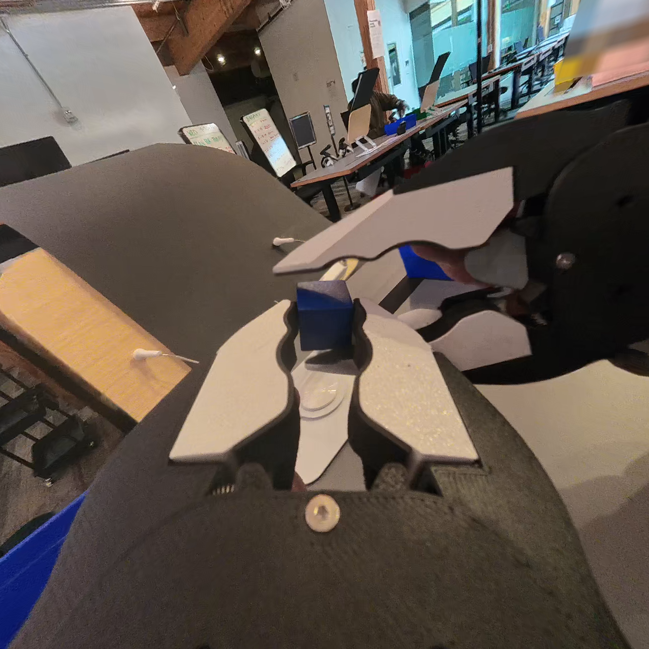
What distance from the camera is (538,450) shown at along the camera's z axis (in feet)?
0.90

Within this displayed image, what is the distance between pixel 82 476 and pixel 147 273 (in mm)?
1924

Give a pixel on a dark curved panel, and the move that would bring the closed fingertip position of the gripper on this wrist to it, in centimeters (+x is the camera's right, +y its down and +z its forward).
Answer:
(158, 217), offset (-19.6, -11.5, 17.8)

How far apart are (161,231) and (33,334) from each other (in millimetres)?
153

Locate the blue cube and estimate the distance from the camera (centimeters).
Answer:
(325, 321), 12.4 centimeters

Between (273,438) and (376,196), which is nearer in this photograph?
(273,438)

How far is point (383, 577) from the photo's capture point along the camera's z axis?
0.04 meters

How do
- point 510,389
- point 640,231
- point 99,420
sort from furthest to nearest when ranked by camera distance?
point 99,420, point 510,389, point 640,231

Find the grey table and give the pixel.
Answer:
(561, 421)

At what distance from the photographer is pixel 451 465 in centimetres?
6.1

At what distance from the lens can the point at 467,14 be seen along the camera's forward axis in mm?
4711

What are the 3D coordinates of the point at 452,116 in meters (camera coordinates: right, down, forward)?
(1.491, -2.428, 3.173)

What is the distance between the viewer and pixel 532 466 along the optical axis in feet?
0.20

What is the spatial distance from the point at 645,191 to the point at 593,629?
0.384ft

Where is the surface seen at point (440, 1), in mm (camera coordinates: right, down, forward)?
(2083, -5793, 4884)

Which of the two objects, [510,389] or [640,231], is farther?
[510,389]

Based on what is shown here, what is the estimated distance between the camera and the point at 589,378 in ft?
1.02

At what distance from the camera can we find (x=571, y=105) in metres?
1.33

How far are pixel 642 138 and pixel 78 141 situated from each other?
4710 millimetres

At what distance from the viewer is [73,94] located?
304.7 cm
